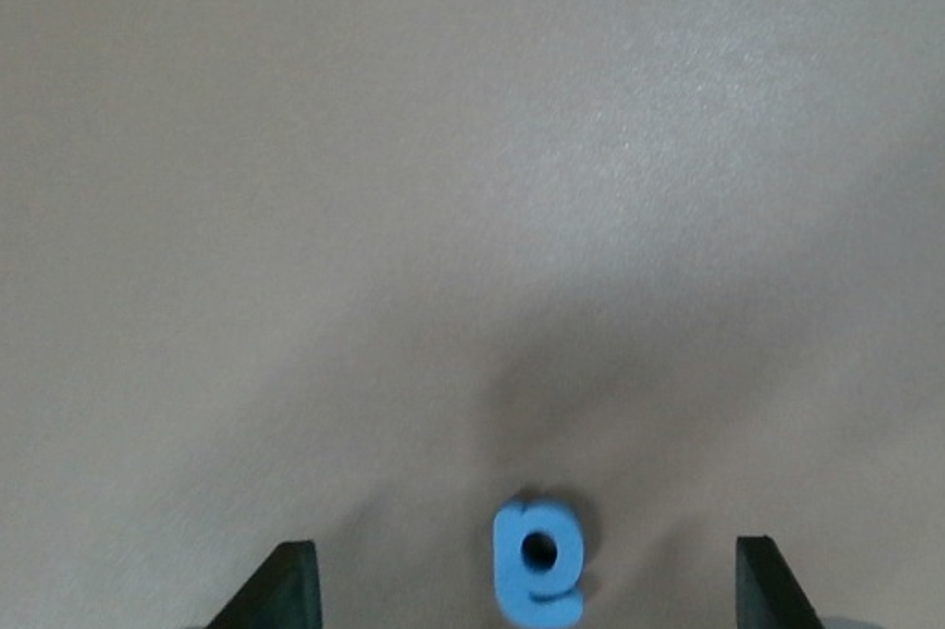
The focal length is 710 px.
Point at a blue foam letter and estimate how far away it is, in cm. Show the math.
Position in the image: (541, 600)
Opposite edges: (495, 566), (581, 566)
Size in pixels = 581 - 495 = 86 px
Actual size ~ 2.3 cm
Distance = focal length * actual size / size in pixels = 710 * 2.3 / 86 = 19.0 cm
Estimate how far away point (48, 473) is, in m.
0.198
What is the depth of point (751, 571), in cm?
13.5
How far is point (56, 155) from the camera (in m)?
0.194
